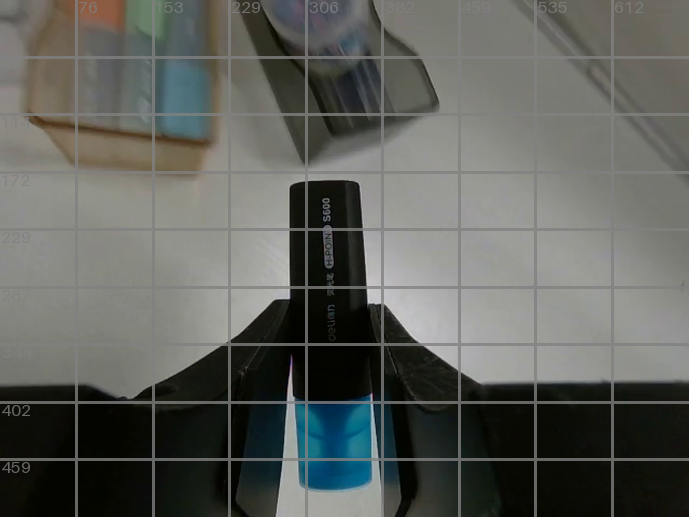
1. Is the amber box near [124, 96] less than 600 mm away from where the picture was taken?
yes
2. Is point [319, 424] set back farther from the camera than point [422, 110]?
no
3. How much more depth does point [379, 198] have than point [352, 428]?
188 mm
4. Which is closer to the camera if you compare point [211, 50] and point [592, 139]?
point [211, 50]
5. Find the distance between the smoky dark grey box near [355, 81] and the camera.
258 mm
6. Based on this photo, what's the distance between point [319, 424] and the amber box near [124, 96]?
204 mm
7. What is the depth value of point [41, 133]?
234 mm
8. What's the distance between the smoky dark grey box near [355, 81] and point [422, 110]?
45 mm
